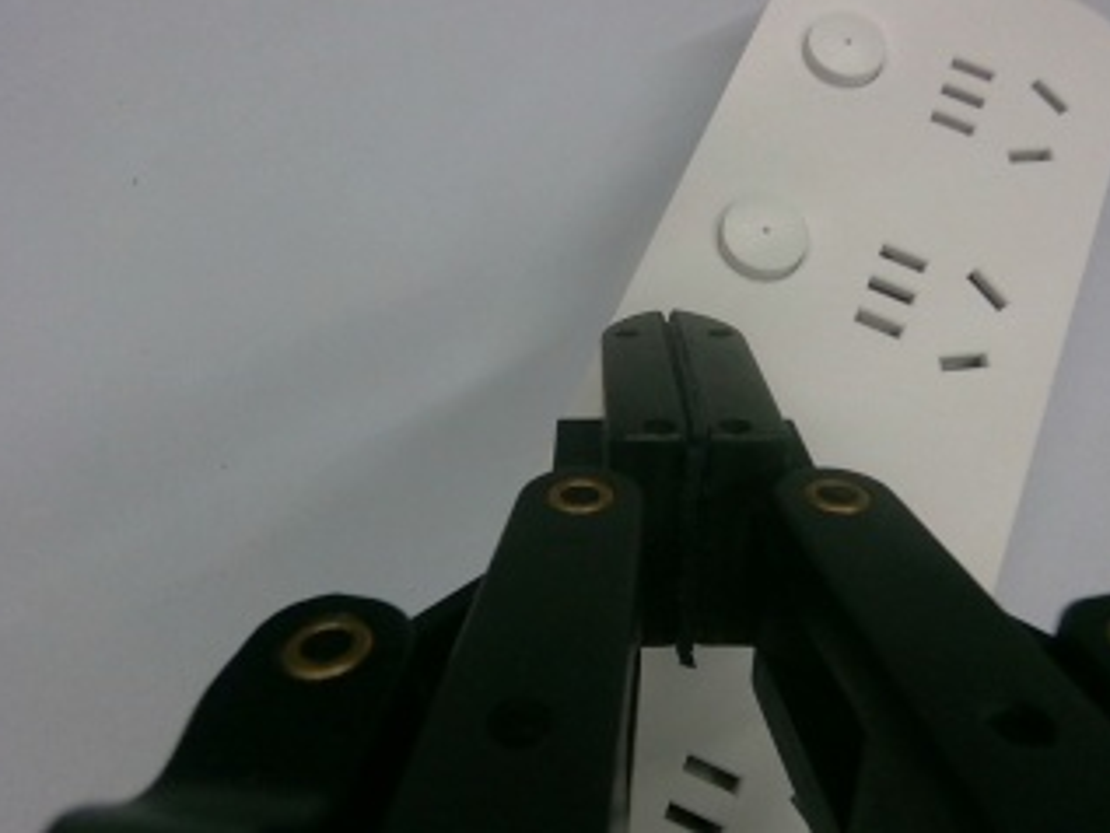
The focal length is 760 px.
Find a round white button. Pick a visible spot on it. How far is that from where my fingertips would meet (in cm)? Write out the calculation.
Where the fingertips would meet: pixel (680, 427), depth ≈ 11.2 cm
Round white button: pixel (765, 229), depth ≈ 12.5 cm
Ahead = object depth - fingertip depth = 12.5 - 11.2 = 1.3 cm
Right of the fingertips ≈ 1.5 cm
Down from the fingertips ≈ -3.2 cm
Total distance = sqrt(ahead^2 + right^2 + down^2) = sqrt(1.3^2 + 1.5^2 + (-3.2)^2) = 3.8 cm
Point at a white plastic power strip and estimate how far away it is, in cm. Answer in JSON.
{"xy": [877, 229], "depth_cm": 12.8}
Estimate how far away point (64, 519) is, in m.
0.139
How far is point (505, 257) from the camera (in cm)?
15.7
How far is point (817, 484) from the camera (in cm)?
7.8
